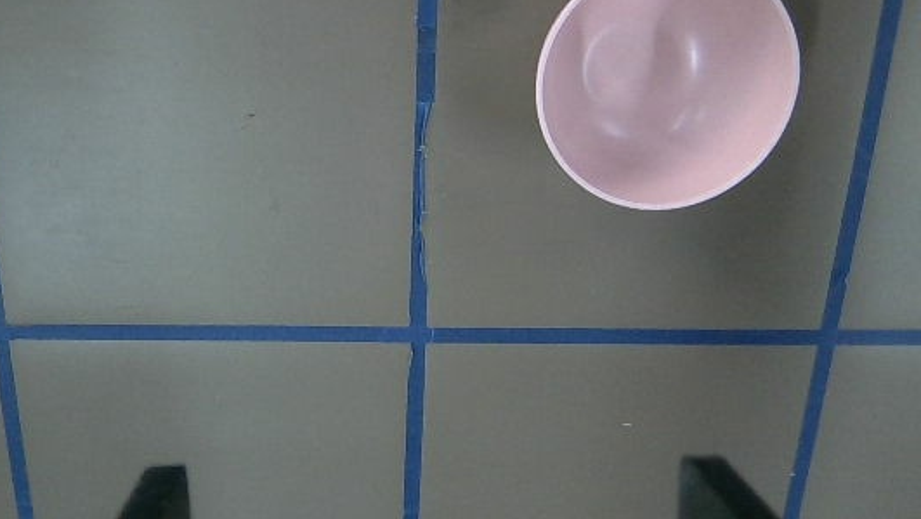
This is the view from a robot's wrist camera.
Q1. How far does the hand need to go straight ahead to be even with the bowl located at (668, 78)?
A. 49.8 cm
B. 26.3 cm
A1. B. 26.3 cm

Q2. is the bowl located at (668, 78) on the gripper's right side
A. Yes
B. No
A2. A. Yes

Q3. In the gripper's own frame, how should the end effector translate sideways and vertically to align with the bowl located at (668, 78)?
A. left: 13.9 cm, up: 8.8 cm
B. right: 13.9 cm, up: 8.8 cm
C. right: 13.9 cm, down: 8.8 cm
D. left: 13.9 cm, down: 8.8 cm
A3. B. right: 13.9 cm, up: 8.8 cm

